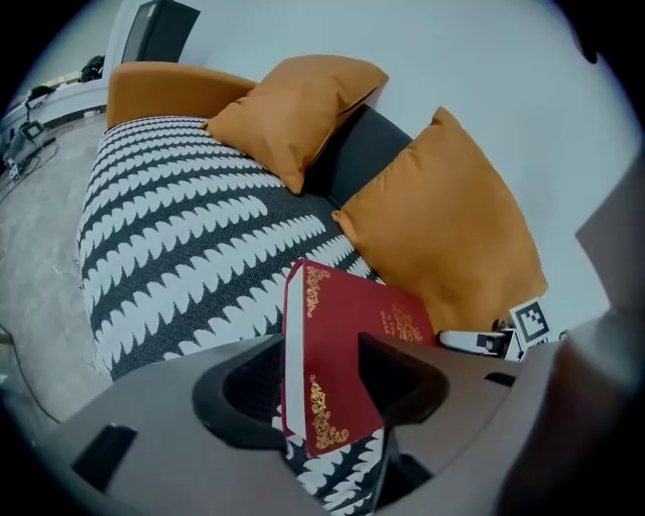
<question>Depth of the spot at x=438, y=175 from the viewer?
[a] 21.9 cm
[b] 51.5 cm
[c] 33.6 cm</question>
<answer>a</answer>
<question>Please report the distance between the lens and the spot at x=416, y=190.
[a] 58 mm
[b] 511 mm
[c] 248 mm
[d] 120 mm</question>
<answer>c</answer>
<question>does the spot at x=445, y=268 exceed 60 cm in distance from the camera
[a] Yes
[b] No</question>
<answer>b</answer>
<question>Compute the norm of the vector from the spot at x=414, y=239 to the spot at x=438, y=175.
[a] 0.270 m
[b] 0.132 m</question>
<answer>b</answer>
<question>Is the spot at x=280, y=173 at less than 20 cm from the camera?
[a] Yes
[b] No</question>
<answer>b</answer>
